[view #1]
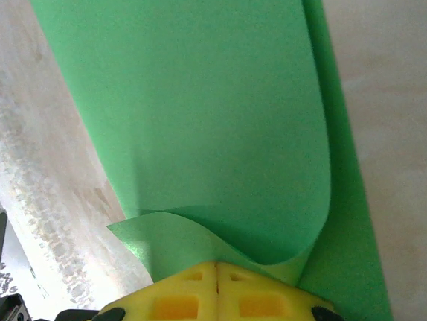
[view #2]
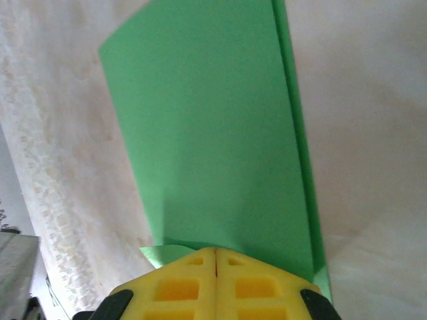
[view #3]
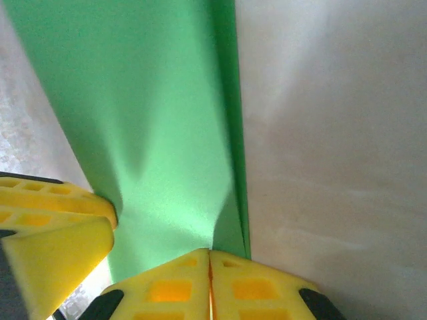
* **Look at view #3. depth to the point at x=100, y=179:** 13 centimeters
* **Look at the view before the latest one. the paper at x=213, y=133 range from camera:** 10 centimeters
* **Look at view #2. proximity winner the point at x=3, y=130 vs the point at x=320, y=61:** the point at x=320, y=61
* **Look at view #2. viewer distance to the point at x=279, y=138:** 8 centimeters
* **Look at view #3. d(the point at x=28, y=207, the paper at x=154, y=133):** 8 centimeters
